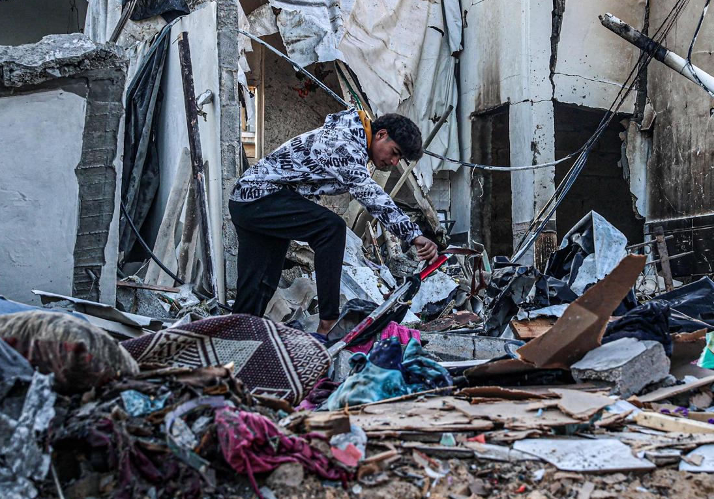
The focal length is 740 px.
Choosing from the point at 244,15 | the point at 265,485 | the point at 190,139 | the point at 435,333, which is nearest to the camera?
the point at 265,485

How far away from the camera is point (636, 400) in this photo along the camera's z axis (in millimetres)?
2773

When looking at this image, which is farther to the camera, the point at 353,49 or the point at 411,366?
the point at 353,49

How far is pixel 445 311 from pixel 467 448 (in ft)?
13.9

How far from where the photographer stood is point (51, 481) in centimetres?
183

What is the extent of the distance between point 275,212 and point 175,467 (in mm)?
2317

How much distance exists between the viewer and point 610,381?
286cm

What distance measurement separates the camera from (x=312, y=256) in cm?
725

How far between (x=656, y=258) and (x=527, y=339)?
603 cm

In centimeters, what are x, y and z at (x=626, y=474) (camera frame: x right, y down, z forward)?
(75, 62, 204)

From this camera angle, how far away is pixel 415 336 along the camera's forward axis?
426cm

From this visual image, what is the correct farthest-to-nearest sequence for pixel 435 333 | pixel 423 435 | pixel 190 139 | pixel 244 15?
pixel 244 15 → pixel 190 139 → pixel 435 333 → pixel 423 435

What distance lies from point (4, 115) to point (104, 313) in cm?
145

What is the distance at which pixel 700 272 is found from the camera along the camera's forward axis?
31.8ft

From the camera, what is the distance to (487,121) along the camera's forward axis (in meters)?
10.7

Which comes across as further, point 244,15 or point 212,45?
point 244,15

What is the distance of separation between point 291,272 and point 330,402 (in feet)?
13.7

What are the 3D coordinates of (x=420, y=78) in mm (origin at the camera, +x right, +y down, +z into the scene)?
(901, -2412, 10445)

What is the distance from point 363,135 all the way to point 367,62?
18.5 ft

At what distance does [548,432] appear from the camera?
90.2 inches

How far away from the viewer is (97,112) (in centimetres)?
465

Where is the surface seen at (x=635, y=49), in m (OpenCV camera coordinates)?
(4.03, -2.90, 10.71)
